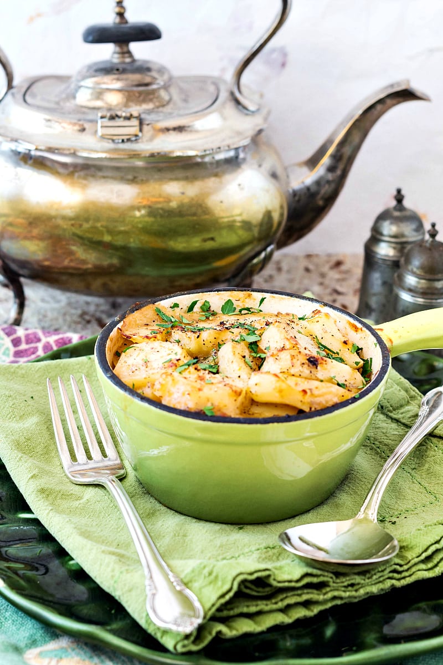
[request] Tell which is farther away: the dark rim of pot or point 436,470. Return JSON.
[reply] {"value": "point 436,470"}
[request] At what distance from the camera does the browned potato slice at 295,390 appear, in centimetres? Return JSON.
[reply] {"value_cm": 43.4}
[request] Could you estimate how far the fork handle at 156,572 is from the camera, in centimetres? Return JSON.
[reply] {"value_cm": 41.3}
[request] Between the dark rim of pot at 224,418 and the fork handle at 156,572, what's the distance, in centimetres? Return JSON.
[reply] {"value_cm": 6.4}
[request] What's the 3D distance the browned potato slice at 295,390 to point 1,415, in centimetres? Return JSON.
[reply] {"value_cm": 16.1}
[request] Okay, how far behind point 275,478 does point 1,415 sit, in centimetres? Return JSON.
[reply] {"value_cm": 7.7}
